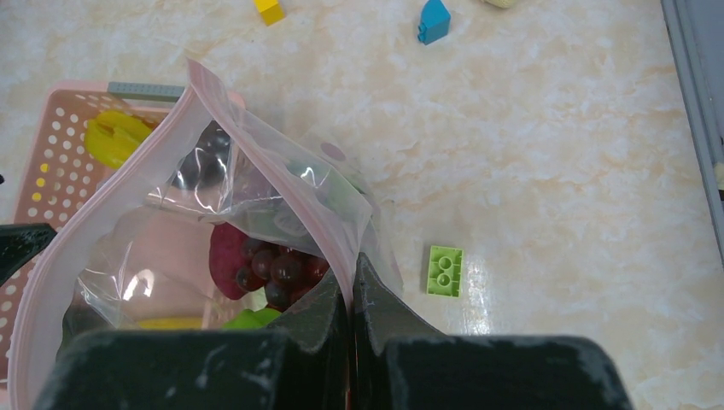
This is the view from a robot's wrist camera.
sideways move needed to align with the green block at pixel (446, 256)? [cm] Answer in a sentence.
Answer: The TCP must translate sideways to align with the green block at pixel (446, 256), by 8.6 centimetres right.
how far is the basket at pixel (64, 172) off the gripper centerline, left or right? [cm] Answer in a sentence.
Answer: The horizontal offset in the image from the tool tip to the basket at pixel (64, 172) is 30.5 centimetres left.
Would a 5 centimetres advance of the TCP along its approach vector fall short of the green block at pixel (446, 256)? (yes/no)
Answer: yes
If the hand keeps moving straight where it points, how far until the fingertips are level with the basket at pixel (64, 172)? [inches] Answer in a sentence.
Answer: The approach depth from the fingertips to the basket at pixel (64, 172) is about 7.6 inches.
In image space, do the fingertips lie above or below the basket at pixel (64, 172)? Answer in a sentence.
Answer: In the frame, the fingertips are below the basket at pixel (64, 172).
